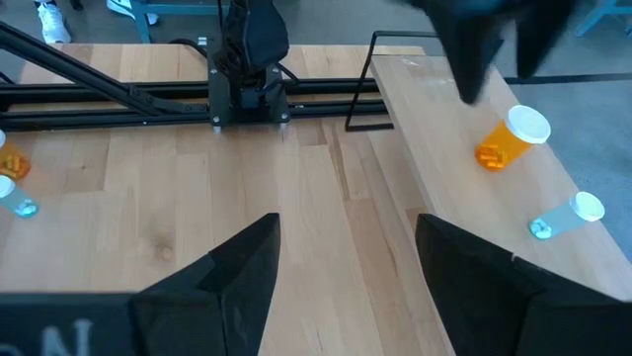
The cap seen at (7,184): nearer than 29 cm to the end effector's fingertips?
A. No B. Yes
A
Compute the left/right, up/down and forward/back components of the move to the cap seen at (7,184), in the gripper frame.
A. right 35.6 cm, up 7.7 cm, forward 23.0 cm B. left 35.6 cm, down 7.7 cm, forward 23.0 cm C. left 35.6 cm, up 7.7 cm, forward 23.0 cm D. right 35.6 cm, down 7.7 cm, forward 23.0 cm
B
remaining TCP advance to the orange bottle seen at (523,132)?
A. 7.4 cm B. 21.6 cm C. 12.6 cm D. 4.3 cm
B
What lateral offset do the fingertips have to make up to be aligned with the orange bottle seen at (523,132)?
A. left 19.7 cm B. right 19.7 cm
B
